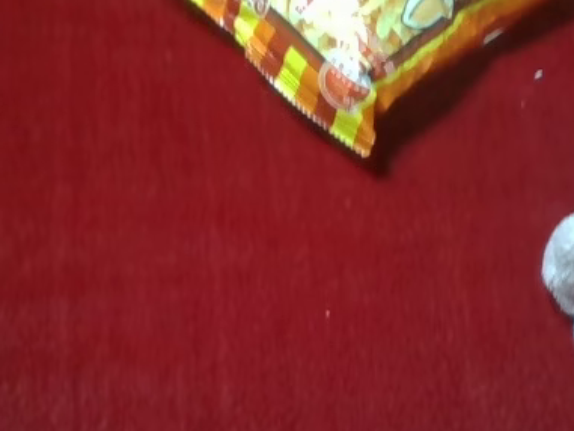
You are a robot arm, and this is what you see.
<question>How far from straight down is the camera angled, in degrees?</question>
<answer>26</answer>
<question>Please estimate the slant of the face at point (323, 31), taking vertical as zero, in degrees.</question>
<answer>64</answer>
